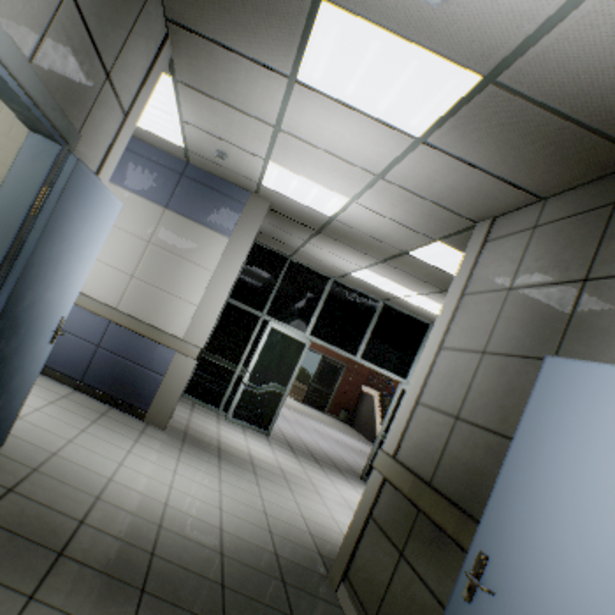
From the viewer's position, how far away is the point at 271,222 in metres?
8.66

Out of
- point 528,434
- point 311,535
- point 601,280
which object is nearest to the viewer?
point 528,434

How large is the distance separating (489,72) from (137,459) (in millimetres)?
4483

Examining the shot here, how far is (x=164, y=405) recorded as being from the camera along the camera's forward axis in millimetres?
7145

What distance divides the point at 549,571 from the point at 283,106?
3525mm

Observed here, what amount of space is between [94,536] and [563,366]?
2853 mm

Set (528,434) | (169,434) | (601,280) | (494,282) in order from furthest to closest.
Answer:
1. (169,434)
2. (494,282)
3. (601,280)
4. (528,434)

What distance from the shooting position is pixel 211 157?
21.6ft

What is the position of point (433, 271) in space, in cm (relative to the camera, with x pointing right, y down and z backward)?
(159, -49, -744)

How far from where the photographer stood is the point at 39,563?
289 cm

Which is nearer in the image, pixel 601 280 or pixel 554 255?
pixel 601 280

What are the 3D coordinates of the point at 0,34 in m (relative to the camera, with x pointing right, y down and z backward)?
(-1.17, -1.04, -1.98)

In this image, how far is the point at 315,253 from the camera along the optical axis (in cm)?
961

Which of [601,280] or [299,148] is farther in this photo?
[299,148]

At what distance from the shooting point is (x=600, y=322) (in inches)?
119

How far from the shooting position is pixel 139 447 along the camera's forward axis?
587cm

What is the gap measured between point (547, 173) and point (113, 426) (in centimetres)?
495

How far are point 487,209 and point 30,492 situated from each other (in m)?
4.03

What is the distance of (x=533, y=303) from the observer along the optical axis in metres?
3.72

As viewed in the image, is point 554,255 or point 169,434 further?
point 169,434

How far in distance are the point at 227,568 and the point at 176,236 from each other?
441 cm

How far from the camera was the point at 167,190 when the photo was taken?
7.24 metres

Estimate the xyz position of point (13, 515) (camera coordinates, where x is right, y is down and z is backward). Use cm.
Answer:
(-173, 121, -322)
